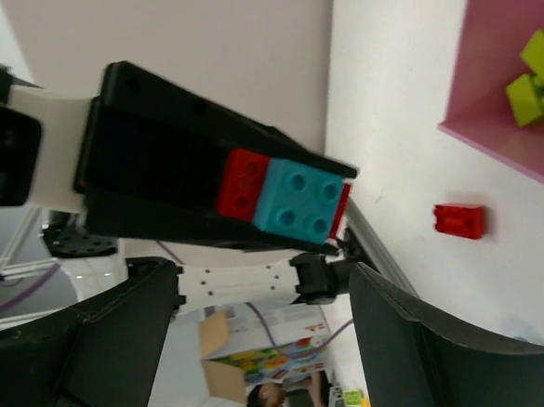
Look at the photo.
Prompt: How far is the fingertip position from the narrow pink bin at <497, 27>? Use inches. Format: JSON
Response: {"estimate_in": 9.7}

